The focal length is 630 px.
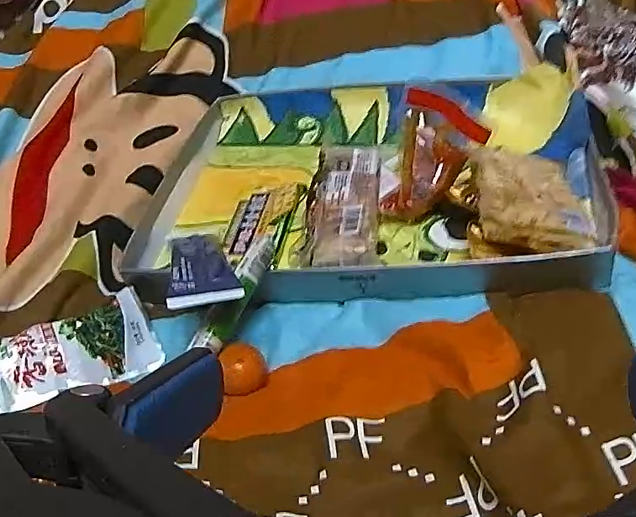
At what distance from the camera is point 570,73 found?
0.510 m

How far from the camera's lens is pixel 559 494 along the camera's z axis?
9.39 inches

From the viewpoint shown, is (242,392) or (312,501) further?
(242,392)

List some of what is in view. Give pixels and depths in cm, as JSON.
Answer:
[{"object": "tray", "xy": [367, 283], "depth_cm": 40.2}, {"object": "green tube", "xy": [237, 296], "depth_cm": 35.7}, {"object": "brown bedspread", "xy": [418, 464], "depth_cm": 29.3}, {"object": "dark blue packet", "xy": [199, 272], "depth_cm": 38.5}]

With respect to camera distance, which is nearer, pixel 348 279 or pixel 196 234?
pixel 348 279

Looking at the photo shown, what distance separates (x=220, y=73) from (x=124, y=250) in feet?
0.790

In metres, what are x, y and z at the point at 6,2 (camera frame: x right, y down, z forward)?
(-0.521, -0.389, 0.862)

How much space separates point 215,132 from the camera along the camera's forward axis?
61.2 cm

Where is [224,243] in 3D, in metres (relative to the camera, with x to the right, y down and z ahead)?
(-0.072, -0.011, 0.478)

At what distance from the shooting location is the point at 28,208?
0.527 m

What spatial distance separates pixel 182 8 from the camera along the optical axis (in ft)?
2.208

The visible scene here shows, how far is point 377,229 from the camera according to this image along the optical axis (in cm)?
44.8

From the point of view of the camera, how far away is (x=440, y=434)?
0.990ft

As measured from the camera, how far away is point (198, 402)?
119 millimetres

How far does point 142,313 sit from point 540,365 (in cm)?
26.8

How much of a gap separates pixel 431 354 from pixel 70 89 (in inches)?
18.95

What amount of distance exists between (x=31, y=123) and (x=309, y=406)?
451 millimetres

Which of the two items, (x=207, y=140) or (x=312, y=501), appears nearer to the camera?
(x=312, y=501)
